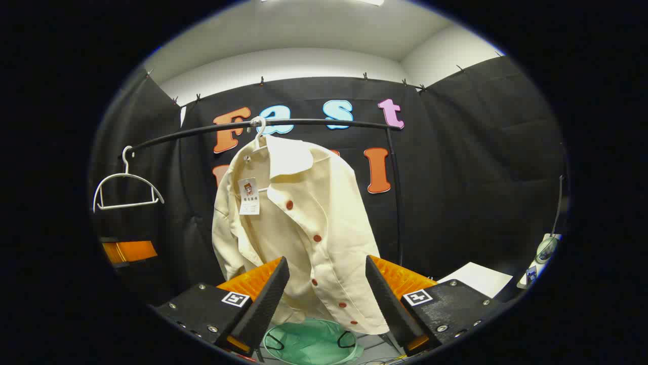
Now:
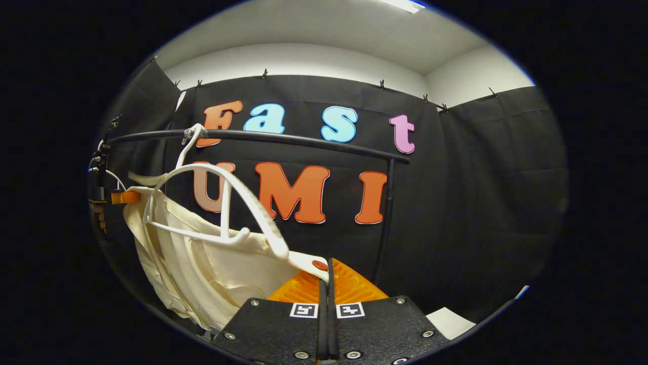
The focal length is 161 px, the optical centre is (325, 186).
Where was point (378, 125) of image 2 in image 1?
[370, 111]
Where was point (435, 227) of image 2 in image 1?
[437, 189]
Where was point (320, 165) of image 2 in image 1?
[330, 149]
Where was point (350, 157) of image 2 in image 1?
[352, 140]
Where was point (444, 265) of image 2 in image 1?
[455, 222]
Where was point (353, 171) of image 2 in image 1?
[357, 150]
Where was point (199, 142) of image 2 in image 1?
[217, 148]
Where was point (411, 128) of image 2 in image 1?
[397, 108]
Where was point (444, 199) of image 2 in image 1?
[439, 164]
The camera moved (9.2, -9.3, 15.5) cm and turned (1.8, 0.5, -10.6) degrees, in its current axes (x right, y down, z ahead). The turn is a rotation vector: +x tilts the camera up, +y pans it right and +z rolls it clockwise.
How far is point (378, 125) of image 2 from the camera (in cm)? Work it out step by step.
Same point in image 1: (370, 111)
Lens distortion: too large to triangulate
Estimated depth: about 80.8 cm
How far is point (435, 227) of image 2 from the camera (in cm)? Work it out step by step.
Same point in image 1: (437, 189)
Lens distortion: too large to triangulate
Estimated depth: about 79.8 cm
